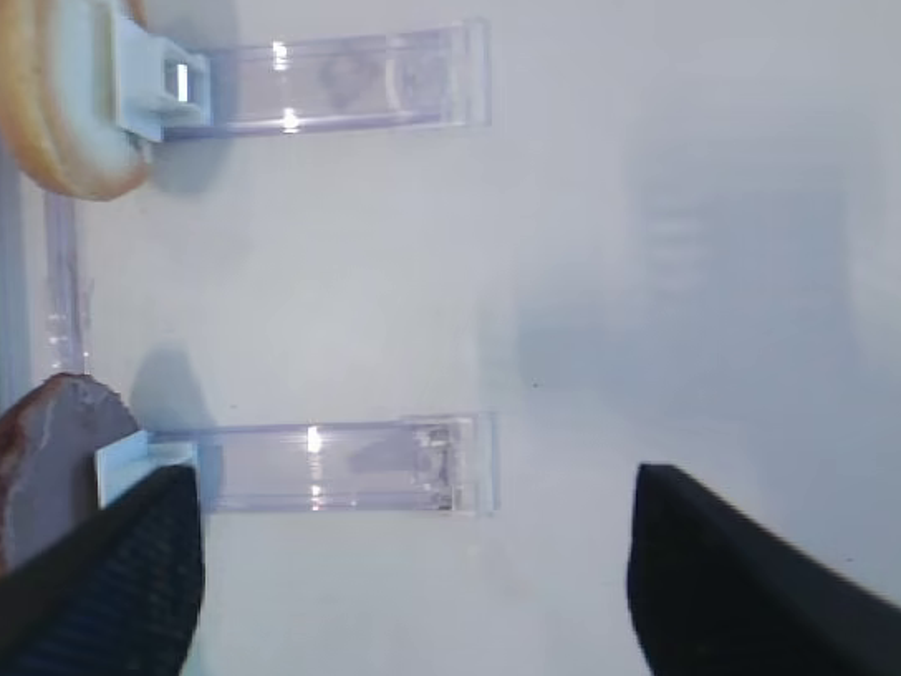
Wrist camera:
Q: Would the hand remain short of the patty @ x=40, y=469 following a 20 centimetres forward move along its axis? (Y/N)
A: N
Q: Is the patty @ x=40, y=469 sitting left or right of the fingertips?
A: left
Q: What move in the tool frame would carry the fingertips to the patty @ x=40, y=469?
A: 11.6 centimetres to the left, 5.9 centimetres down, 11.8 centimetres forward
